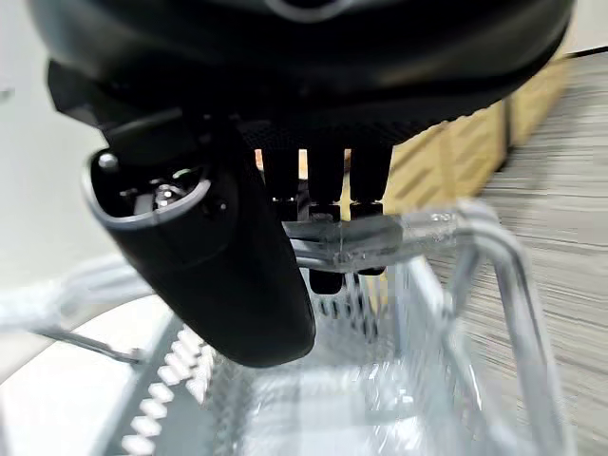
The range from the camera to pixel (244, 358) is 8.3 cm.
From the lens, pixel (217, 405) is about 33.0 cm away.
In the depth comparison of pixel (269, 442) and pixel (269, 251), the closer one is pixel (269, 251).
